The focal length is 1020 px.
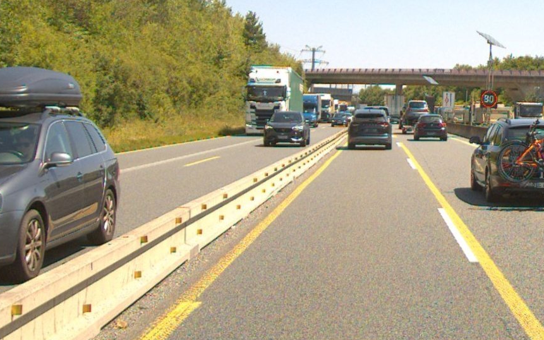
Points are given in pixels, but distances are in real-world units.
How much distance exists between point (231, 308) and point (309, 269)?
6.85ft

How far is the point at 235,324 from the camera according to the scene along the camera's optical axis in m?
7.49

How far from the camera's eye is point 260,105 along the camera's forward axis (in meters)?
63.6

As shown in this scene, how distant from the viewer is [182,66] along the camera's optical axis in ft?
223

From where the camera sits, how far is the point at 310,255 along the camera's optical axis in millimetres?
11087

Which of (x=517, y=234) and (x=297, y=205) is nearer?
(x=517, y=234)

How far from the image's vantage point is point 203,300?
8466 mm

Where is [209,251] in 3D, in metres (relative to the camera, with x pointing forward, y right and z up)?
(11.42, -0.67, -0.84)

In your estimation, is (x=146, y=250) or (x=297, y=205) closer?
(x=146, y=250)

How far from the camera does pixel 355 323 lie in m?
7.45

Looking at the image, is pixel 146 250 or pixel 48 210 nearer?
pixel 146 250

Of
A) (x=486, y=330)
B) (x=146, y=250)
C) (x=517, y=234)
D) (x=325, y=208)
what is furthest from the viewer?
(x=325, y=208)

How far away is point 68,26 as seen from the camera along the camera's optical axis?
50.8 metres

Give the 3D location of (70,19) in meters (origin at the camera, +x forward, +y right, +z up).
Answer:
(52.86, -10.07, 7.22)

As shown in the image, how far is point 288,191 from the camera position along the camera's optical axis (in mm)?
19487

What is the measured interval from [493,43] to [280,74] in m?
13.7

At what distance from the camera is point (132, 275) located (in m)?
8.39

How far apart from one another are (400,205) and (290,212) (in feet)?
6.92

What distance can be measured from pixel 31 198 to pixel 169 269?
156 centimetres

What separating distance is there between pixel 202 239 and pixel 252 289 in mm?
2579

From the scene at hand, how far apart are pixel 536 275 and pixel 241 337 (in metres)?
3.72

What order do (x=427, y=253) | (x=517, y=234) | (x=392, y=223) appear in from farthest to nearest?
(x=392, y=223) > (x=517, y=234) > (x=427, y=253)

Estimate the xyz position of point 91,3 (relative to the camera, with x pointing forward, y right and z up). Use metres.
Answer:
(52.43, -8.99, 7.98)
